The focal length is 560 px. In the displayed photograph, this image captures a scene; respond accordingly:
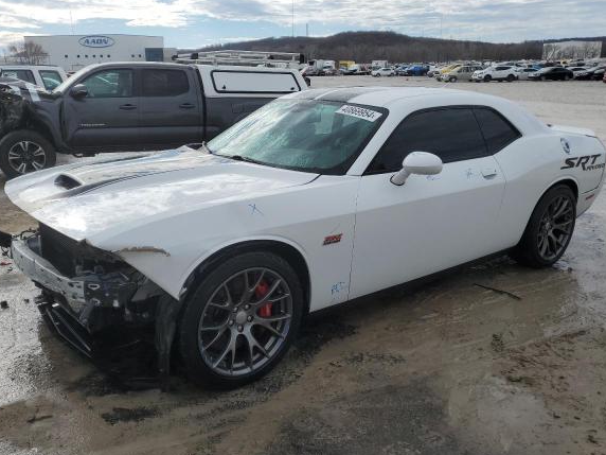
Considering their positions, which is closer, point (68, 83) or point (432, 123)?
point (432, 123)

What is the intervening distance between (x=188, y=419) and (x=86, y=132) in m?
6.85

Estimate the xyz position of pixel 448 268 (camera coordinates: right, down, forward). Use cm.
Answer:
(108, 31, 418)

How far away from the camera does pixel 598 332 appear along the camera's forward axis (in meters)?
3.96

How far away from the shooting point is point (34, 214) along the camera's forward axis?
3117 mm

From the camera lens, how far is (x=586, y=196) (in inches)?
207

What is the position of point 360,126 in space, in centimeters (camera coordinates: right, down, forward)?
(39, -68, 380)

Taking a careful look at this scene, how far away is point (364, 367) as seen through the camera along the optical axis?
346 centimetres

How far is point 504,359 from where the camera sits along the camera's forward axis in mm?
3580

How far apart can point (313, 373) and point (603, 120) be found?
55.8 ft

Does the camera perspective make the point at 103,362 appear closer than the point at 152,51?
Yes

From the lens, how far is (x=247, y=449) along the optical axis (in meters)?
2.73

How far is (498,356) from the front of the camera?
3.61 m

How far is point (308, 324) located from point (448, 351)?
0.94 meters

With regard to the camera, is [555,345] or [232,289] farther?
[555,345]

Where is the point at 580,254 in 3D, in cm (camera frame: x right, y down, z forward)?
(277, 26, 561)

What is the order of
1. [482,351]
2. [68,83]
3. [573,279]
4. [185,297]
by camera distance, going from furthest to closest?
[68,83] > [573,279] > [482,351] > [185,297]

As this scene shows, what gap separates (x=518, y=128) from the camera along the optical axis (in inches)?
184

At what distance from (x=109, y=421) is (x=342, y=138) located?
2214mm

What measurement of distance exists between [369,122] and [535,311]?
1951 mm

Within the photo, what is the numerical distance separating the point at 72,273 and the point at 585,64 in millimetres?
74235

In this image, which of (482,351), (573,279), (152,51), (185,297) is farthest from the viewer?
(152,51)

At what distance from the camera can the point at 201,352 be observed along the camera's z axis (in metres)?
2.98
